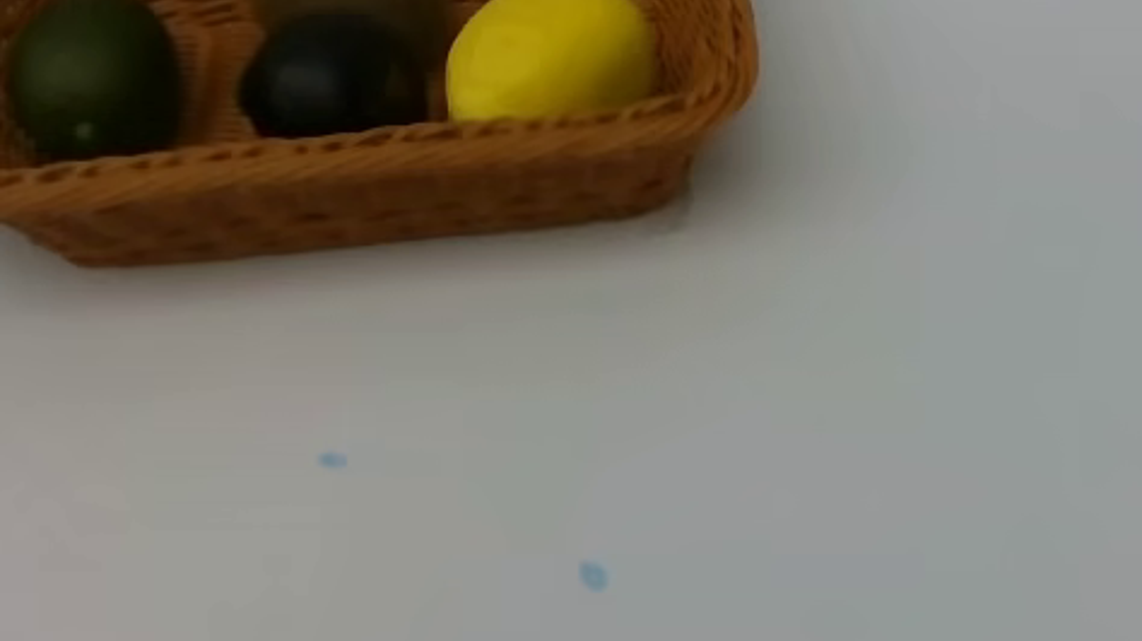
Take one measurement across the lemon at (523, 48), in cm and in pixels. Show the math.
True size ≈ 7.4 cm
Endpoints: (451, 48), (654, 48)
Size in the image = 654 - 451 = 203 px
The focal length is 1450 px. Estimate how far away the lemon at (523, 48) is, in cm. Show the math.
Distance = focal length * true size / size in the image = 1450 * 7.4 / 203 = 52.9 cm
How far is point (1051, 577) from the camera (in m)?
0.443
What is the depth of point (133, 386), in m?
0.513
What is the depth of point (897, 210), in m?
0.558
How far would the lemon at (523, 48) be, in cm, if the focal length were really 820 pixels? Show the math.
Distance = focal length * true size / size in the image = 820 * 7.4 / 203 = 29.9 cm
